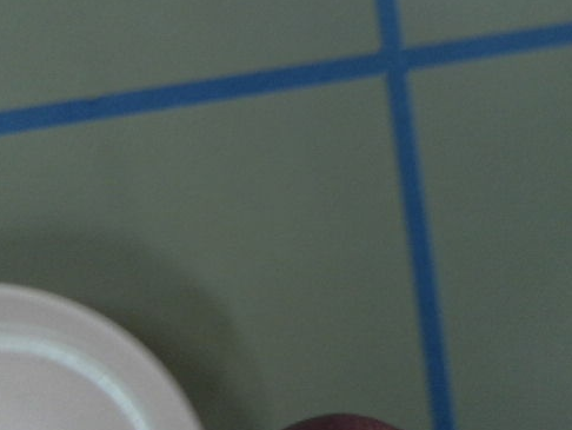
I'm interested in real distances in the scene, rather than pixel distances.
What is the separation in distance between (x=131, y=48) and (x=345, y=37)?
0.10m

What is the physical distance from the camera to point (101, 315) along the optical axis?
0.25 meters

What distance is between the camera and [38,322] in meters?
0.24

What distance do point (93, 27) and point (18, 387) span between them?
0.17 m

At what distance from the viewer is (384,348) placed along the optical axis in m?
0.26

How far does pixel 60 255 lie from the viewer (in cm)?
24.9

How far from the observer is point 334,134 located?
0.839 feet

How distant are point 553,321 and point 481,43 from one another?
137 millimetres

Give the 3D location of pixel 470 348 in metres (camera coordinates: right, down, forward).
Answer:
(0.087, 0.063, 0.257)

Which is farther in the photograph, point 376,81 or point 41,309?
point 376,81

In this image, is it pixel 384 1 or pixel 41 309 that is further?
pixel 384 1

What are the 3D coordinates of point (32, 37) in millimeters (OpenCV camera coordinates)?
(-116, -82, 250)

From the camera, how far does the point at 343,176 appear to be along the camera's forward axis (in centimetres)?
25.5

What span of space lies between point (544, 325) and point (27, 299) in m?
0.23

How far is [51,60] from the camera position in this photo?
0.25m

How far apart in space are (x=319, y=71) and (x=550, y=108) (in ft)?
0.37

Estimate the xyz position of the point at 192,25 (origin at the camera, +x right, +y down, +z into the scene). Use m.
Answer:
(-0.044, -0.088, 0.253)

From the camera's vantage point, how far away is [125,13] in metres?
0.25

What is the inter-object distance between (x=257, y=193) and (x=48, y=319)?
10.6 centimetres

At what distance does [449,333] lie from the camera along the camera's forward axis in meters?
0.26
